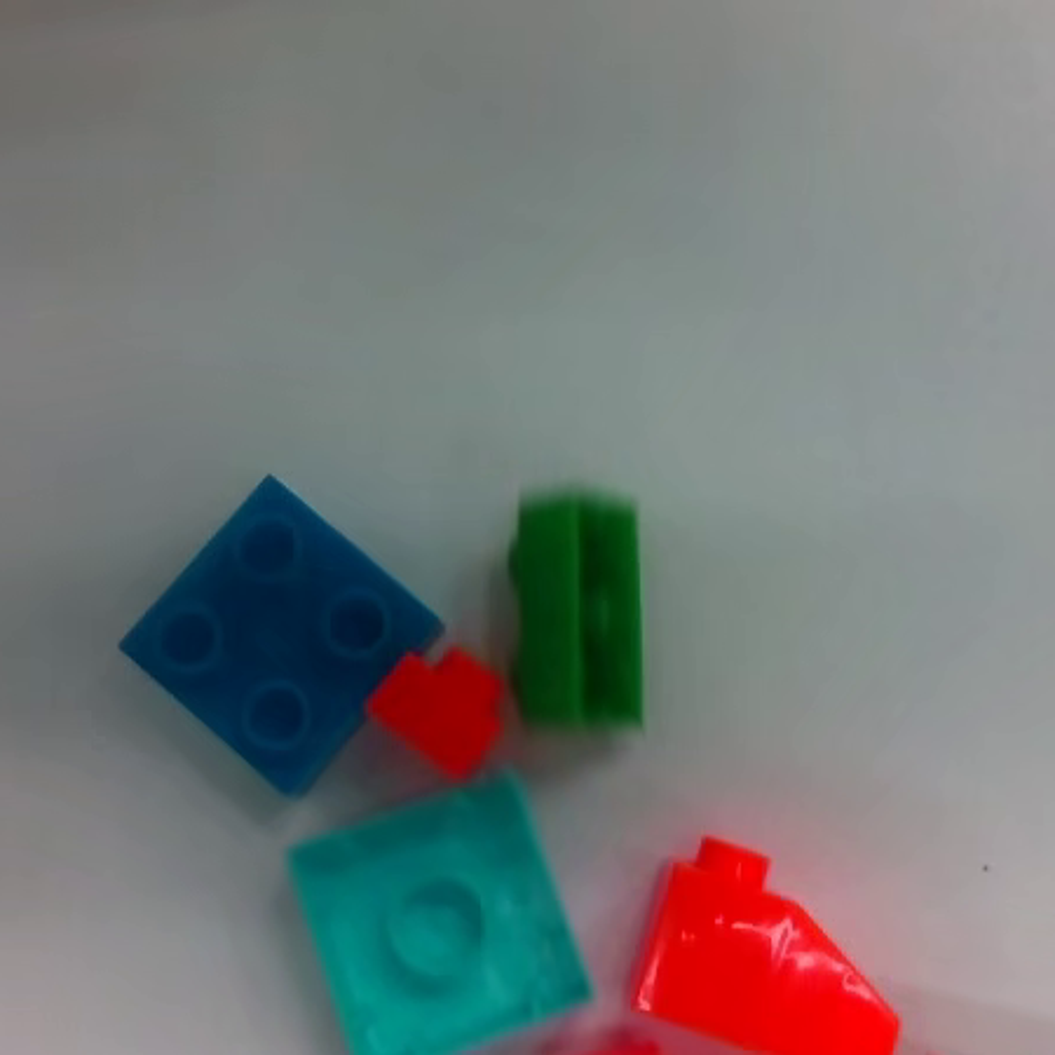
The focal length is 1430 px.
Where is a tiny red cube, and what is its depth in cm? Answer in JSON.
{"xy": [444, 709], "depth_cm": 18.2}
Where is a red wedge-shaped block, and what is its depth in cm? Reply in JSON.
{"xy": [765, 978], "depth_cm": 17.4}
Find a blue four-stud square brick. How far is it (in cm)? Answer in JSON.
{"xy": [275, 629], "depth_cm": 18.7}
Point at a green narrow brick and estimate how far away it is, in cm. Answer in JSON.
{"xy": [577, 610], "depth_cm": 18.2}
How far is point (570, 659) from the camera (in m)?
0.180
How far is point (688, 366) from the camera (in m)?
0.199
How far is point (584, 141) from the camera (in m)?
0.204
